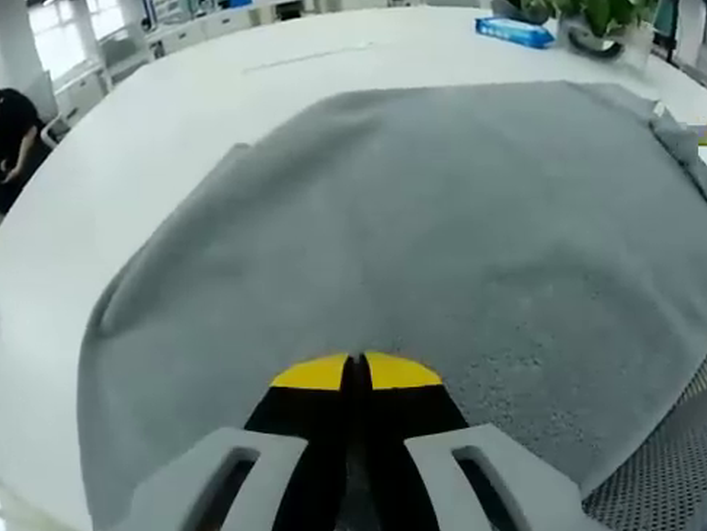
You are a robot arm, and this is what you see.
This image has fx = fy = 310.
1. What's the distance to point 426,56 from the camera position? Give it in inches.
14.6 in
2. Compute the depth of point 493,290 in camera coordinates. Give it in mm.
142 mm
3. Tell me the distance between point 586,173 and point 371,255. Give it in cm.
18.8 cm
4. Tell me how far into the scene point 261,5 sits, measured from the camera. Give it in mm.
1971 mm
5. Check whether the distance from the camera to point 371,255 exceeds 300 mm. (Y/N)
N
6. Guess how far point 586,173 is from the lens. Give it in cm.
18.5 cm
